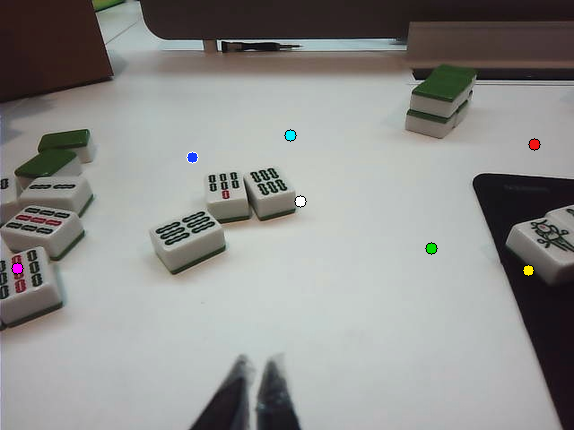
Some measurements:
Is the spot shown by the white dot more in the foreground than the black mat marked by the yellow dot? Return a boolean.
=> False
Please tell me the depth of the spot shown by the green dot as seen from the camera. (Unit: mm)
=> About 302 millimeters.
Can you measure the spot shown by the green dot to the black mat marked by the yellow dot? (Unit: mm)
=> About 63 millimeters.
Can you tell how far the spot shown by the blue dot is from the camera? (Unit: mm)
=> About 428 millimeters.
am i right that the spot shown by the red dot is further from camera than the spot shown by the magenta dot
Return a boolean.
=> True
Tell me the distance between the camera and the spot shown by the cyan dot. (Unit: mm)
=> About 461 millimeters.
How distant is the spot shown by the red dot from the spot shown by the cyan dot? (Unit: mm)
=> About 256 millimeters.
